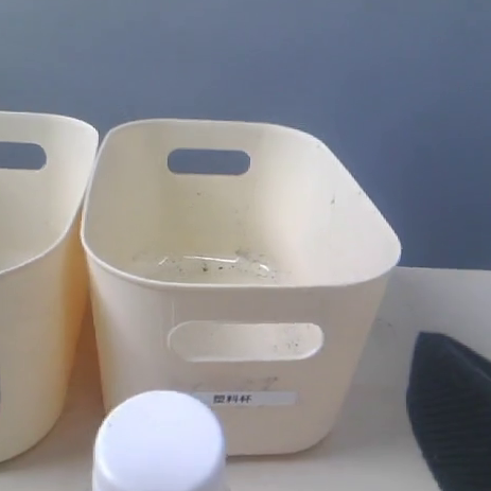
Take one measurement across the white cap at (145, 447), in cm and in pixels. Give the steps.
True size ≈ 3.8 cm
Endpoints: (94, 447), (224, 447)
Size in pixels = 224 - 94 = 130 px
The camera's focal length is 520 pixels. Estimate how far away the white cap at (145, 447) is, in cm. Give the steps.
Distance from the camera = focal length × true size / size in pixels = 520 × 3.8 / 130 = 15.2 cm
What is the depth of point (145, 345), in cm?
26.7
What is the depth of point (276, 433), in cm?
31.1
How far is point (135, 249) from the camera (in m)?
0.486
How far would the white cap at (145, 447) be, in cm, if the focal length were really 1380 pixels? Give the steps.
Distance from the camera = focal length × true size / size in pixels = 1380 × 3.8 / 130 = 40.3 cm
